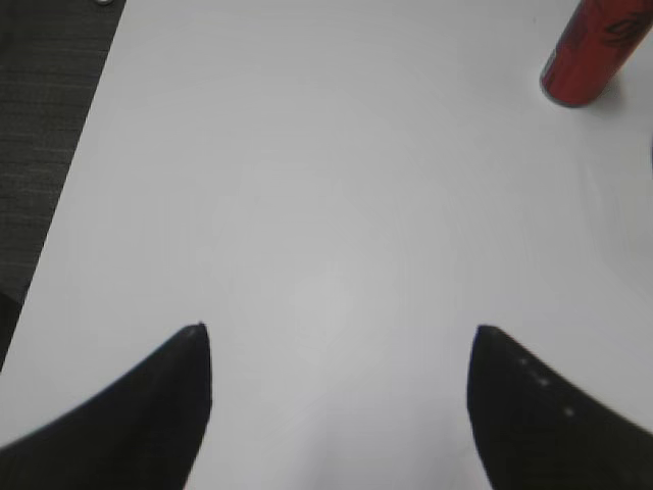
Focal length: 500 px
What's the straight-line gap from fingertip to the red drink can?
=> 38.3 centimeters.
